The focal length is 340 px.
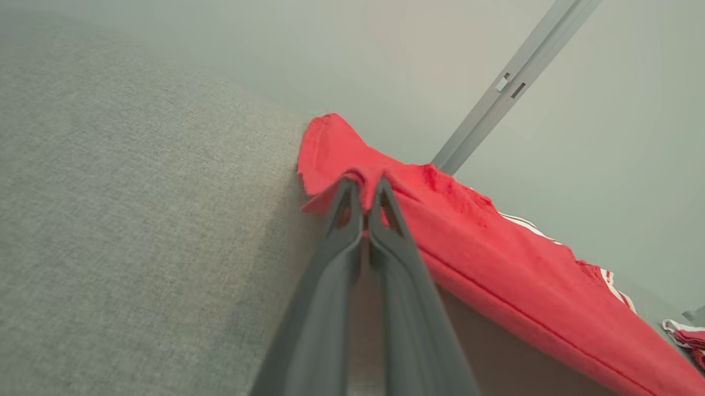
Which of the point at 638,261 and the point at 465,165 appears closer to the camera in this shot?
the point at 465,165

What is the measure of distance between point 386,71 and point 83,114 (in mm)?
514

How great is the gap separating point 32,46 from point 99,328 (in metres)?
0.253

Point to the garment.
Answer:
[498,263]

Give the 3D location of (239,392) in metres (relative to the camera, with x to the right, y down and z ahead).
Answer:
(-0.049, 0.084, 0.151)

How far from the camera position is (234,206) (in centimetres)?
22.1

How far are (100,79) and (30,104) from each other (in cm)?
6.1

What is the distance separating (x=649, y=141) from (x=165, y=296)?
3.081 feet

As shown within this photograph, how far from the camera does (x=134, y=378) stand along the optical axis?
0.136 meters

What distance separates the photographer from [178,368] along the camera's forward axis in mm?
145

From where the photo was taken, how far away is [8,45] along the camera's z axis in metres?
0.235

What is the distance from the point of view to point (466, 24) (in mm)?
575

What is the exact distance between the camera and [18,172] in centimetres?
16.8

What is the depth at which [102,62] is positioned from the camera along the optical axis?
0.886ft

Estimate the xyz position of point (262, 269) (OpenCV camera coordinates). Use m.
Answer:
(-0.052, 0.041, 0.198)

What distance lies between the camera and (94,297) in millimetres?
147

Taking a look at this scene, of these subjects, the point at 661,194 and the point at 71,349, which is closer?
the point at 71,349

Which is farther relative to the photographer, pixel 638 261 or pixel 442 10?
pixel 638 261
